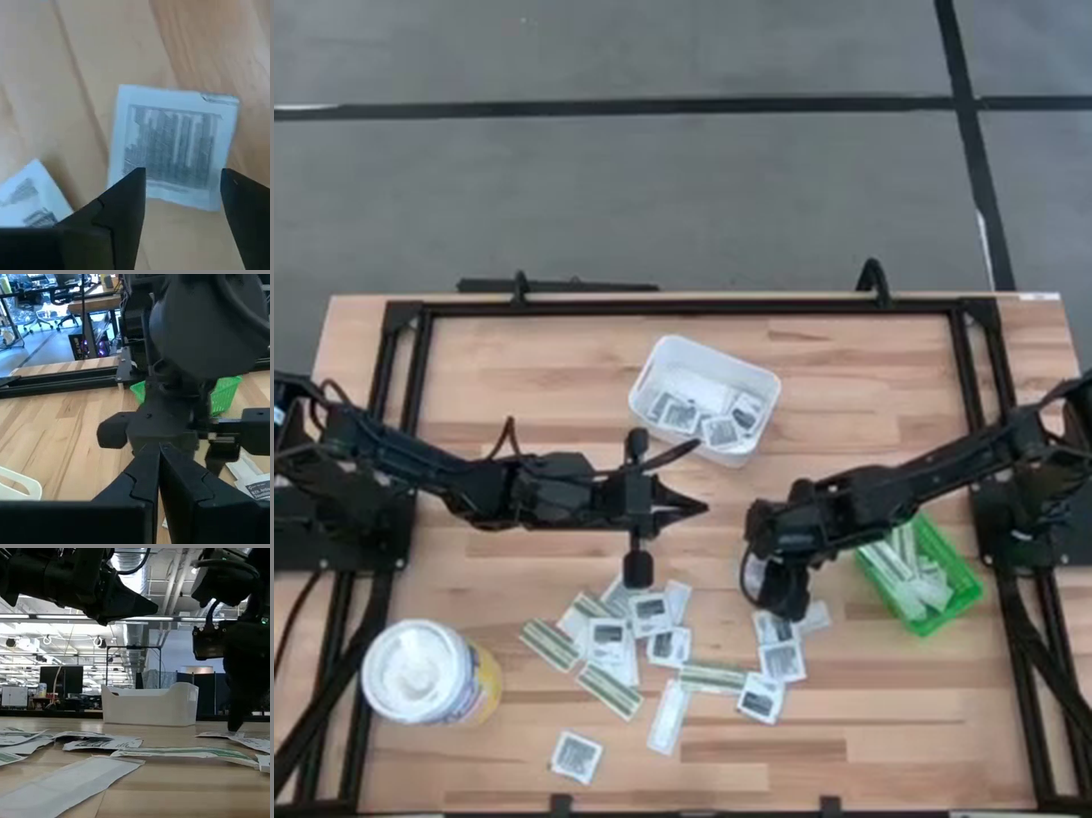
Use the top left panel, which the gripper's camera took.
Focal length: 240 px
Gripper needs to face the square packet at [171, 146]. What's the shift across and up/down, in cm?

left by 0.6 cm, up by 0.9 cm

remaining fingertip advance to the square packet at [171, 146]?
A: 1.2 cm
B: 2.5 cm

A

